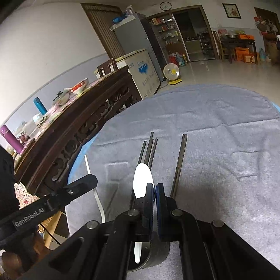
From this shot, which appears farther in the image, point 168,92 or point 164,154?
point 168,92

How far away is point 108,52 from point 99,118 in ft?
6.966

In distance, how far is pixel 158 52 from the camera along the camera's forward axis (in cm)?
245.4

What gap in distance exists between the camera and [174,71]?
223.6 centimetres

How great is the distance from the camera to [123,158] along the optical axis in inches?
16.24

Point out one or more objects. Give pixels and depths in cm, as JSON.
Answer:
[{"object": "tabletop", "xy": [236, 129], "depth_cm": 30.1}]

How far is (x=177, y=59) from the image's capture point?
10.879 feet

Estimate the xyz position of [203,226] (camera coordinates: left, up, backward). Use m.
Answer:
(-0.039, -0.054, -0.063)

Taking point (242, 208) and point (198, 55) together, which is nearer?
point (242, 208)

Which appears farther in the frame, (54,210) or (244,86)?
(244,86)

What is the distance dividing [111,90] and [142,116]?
34.3 cm

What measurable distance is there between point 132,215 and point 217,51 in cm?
458.0

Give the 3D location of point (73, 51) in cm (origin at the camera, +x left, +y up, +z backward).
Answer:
(99.5, 130.7, -142.5)

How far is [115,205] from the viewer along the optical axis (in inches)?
11.67

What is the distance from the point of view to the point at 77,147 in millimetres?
565

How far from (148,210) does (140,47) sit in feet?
9.644

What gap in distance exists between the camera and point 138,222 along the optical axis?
7.2 centimetres

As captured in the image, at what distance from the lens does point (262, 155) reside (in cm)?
21.0
